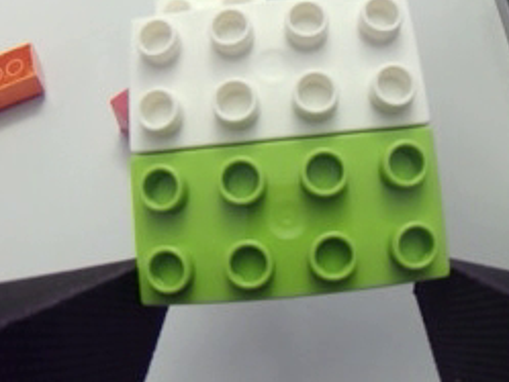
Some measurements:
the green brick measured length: 67mm
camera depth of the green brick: 98mm
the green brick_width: 33mm
